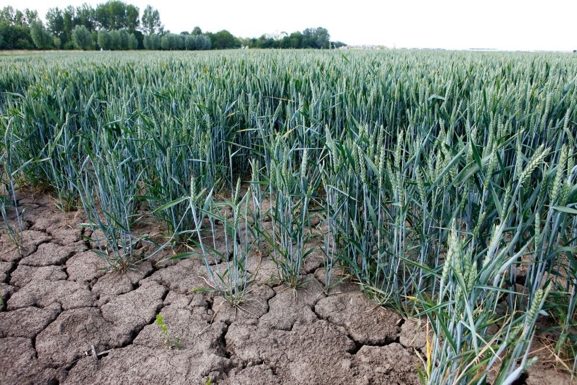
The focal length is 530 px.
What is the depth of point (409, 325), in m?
1.870
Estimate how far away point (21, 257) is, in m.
2.369
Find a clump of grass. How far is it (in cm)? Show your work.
Pixel: (290, 210)
Opposite edges: (290, 148), (290, 286)
Size in pixels = 286 - 148 = 138 px
True size ≈ 53.7 cm
Depth = focal length * true size / size in pixels = 530 * 53.7 / 138 = 206.2 cm
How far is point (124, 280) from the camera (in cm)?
216.7
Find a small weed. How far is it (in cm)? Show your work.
Pixel: (167, 334)
Opposite edges: (156, 314), (177, 348)
Size in pixels = sqrt((177 - 156)^2 + (348 - 314)^2) = 40 px
True size ≈ 13.6 cm
Depth = focal length * true size / size in pixels = 530 * 13.6 / 40 = 180.2 cm
